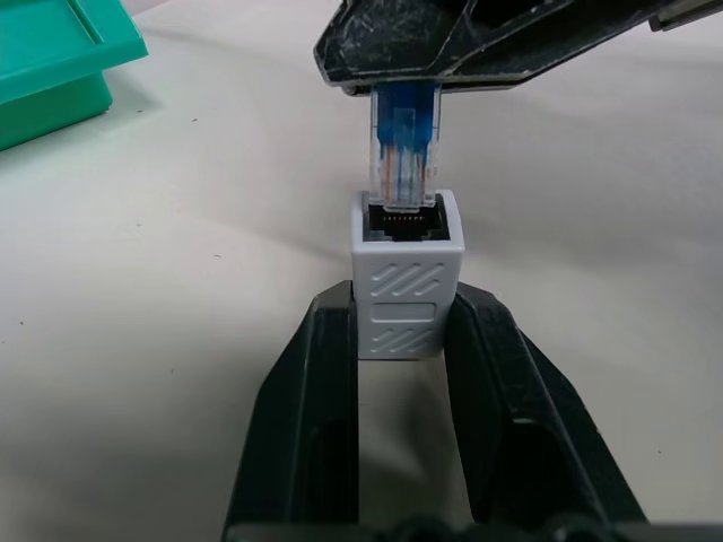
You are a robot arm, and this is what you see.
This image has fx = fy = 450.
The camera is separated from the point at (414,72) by 6.8cm.
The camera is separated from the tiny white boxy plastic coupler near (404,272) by 8.3cm.
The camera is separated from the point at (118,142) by 16.6cm.
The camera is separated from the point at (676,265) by 12.3cm.
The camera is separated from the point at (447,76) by 6.8cm.
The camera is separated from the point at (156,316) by 11.0cm.
